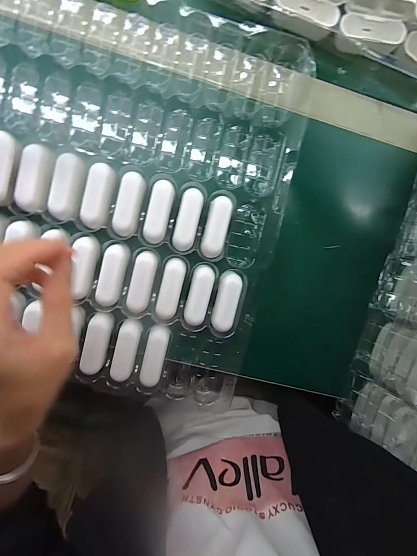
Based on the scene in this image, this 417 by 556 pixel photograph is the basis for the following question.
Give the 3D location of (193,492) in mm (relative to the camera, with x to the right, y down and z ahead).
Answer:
(-13, 185, 258)

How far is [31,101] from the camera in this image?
29.8 cm

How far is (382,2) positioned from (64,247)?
1.236ft

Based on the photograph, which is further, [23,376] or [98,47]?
[98,47]

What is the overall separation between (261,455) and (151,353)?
0.490 ft

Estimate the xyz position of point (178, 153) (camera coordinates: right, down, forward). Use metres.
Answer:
(-0.032, -0.132, 0.316)

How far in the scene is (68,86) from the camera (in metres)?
0.30

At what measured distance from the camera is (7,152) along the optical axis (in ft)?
0.87

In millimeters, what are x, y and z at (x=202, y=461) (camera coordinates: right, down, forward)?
(-6, 181, 294)

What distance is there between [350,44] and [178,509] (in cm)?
46.7

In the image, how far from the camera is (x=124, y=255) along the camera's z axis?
302mm

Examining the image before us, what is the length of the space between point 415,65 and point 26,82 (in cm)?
39.9

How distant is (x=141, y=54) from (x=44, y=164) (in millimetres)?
149

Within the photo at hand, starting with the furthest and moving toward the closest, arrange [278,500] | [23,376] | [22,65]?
1. [22,65]
2. [278,500]
3. [23,376]

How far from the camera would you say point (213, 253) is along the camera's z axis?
0.31m

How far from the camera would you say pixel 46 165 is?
28.8 centimetres

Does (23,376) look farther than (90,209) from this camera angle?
No

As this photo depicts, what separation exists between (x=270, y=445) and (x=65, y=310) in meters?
0.24

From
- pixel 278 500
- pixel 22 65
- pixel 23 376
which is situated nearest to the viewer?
pixel 23 376

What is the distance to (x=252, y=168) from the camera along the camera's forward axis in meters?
0.33

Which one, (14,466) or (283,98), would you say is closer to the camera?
(14,466)

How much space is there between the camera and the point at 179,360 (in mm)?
338

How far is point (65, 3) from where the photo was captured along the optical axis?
29.4 centimetres
